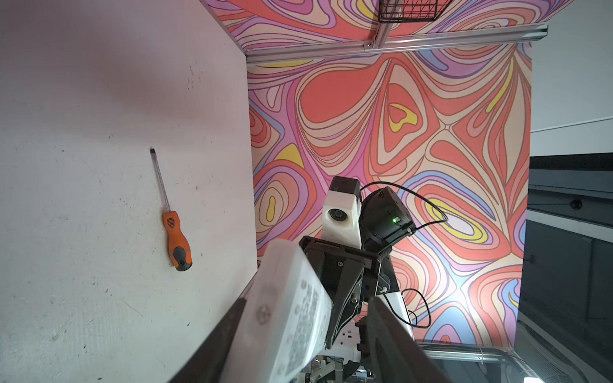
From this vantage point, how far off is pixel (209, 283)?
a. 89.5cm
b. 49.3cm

b

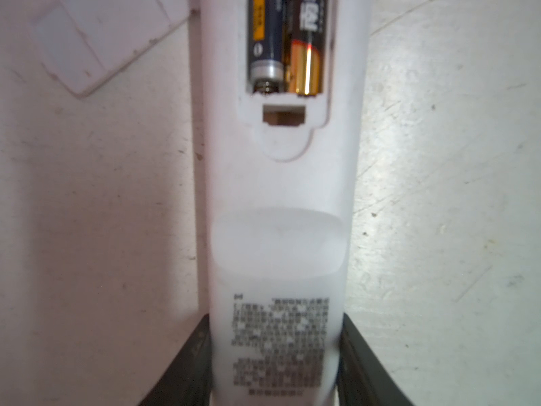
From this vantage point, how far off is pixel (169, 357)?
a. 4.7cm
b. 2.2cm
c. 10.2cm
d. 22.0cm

c

